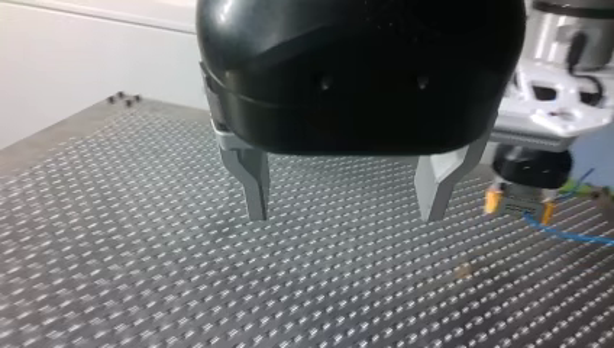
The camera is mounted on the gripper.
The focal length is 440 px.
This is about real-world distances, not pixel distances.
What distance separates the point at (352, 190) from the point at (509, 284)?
approx. 215 millimetres
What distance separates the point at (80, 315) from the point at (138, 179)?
approx. 217 millimetres
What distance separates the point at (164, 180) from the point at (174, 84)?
approx. 639 millimetres
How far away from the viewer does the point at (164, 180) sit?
approx. 527 millimetres
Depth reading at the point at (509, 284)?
approx. 444 millimetres
